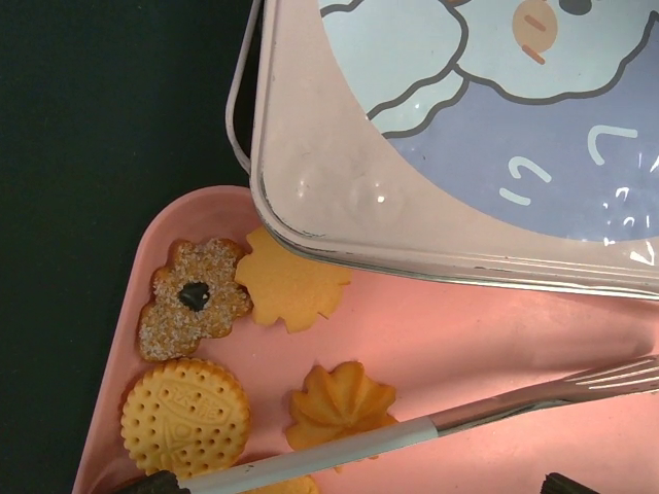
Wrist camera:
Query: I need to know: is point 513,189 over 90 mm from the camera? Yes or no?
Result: Yes
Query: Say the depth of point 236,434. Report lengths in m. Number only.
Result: 0.173
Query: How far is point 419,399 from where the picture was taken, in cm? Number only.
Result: 18.3
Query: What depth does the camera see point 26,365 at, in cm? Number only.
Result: 18.6
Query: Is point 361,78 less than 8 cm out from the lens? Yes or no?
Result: No
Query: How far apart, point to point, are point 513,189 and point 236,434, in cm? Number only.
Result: 13.3
